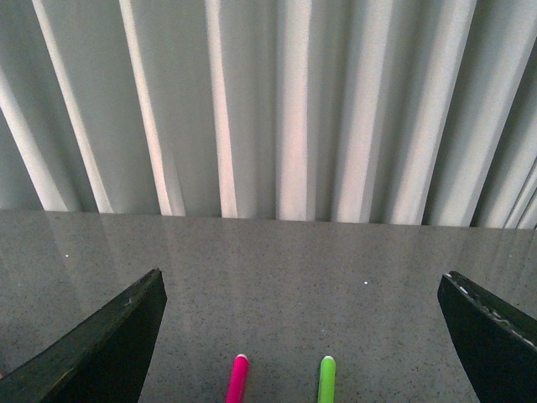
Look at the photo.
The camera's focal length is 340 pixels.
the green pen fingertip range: 0.30m
